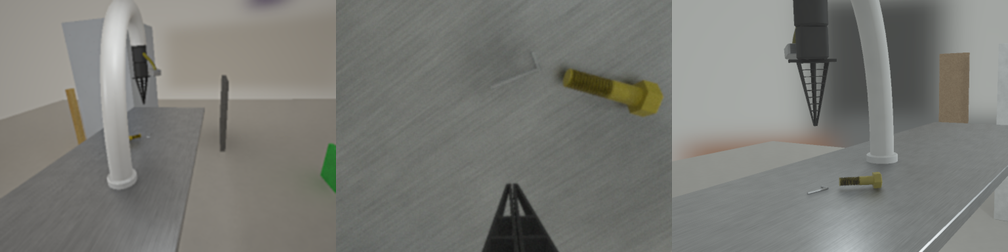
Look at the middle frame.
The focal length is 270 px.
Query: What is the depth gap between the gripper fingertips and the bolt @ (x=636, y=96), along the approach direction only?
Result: approximately 0.122 meters
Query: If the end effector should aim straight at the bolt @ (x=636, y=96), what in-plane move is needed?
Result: right 0.127 meters, up 0.022 meters
